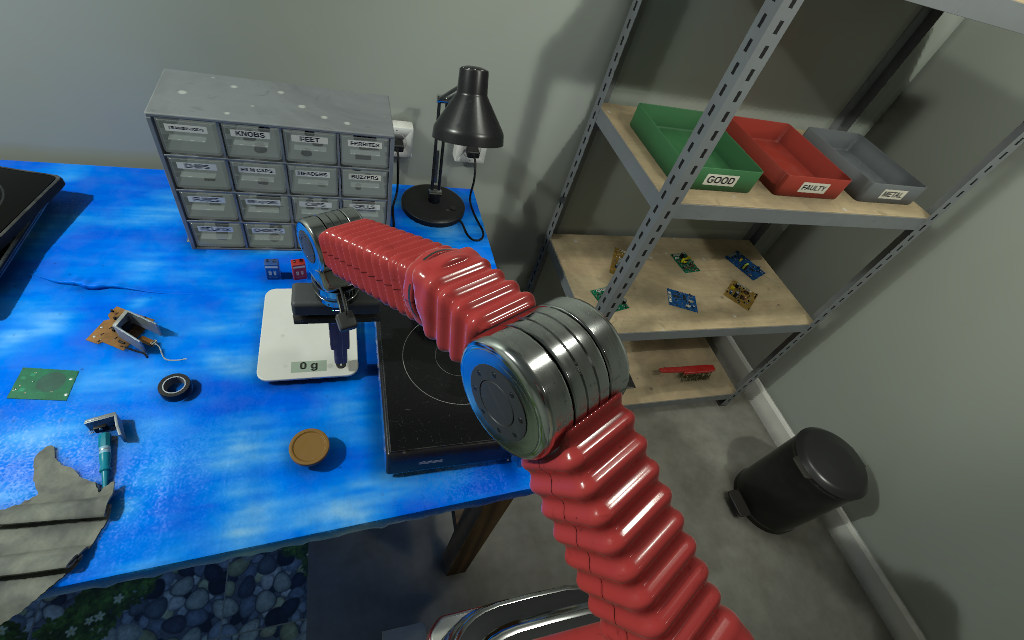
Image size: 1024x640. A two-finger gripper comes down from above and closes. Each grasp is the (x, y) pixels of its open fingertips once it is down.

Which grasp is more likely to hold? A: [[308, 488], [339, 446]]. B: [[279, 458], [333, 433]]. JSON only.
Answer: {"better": "B", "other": "slips"}

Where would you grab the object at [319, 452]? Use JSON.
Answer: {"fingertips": [[284, 459], [336, 445]]}

